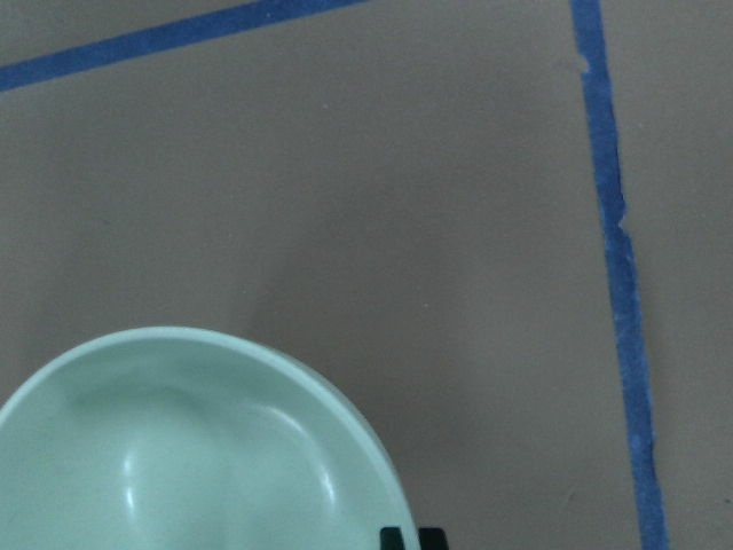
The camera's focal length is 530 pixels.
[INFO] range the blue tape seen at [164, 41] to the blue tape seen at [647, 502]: 26.0 centimetres
